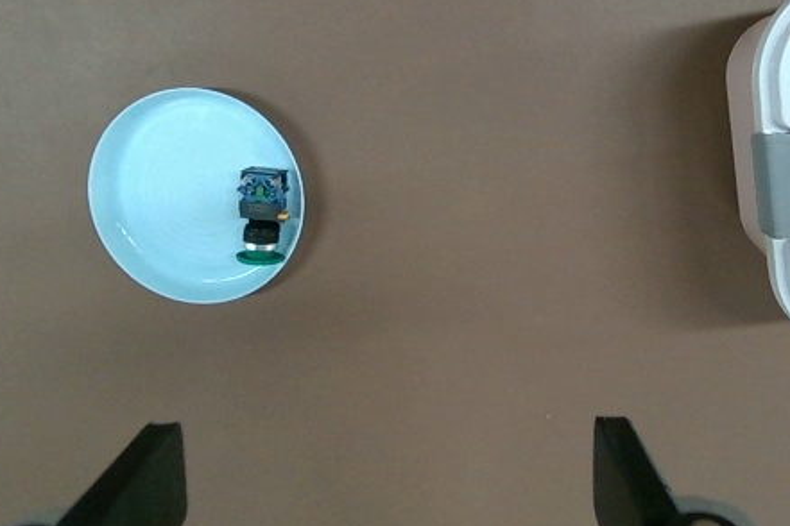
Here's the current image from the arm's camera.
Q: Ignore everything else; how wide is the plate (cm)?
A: 18.5
